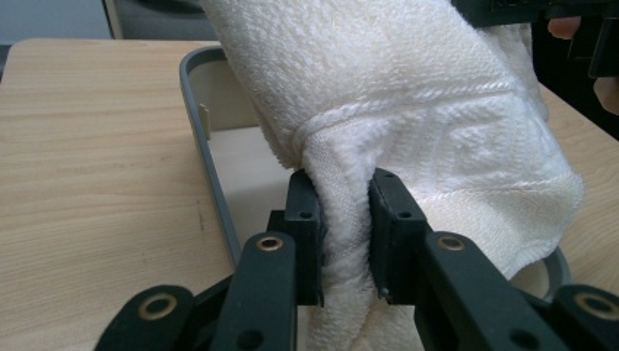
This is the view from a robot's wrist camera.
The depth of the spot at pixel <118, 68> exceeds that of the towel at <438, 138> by 237 millimeters.
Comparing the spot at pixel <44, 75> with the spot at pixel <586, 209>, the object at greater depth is the spot at pixel <586, 209>.
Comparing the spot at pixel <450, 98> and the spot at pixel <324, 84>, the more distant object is the spot at pixel <450, 98>.
